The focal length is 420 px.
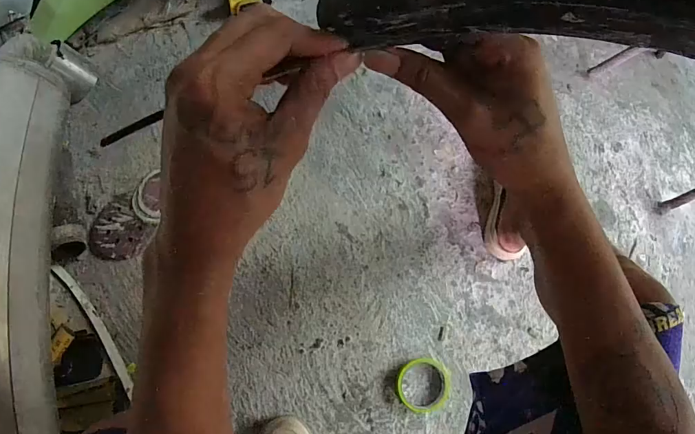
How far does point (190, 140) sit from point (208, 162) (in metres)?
0.013

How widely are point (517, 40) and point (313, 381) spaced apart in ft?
1.972

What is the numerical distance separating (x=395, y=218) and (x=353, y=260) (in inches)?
4.29

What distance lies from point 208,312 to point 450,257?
0.603 metres

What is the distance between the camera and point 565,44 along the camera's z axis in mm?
979

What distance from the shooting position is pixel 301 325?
26.65 inches

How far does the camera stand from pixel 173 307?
193 millimetres

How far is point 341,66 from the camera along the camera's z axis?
0.714ft

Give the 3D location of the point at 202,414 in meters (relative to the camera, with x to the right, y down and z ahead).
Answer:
(-0.076, 0.097, 0.190)

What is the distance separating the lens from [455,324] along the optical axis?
705 millimetres

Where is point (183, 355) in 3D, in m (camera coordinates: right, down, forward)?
(-0.083, 0.066, 0.191)

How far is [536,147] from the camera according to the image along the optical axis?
0.213m

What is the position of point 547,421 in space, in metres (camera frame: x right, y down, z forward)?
(0.174, 0.169, 0.303)

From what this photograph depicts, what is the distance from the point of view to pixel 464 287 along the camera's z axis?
0.730 meters

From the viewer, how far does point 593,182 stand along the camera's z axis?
34.04 inches

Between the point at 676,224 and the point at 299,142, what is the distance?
1136 millimetres

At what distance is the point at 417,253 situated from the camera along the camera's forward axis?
0.735 m
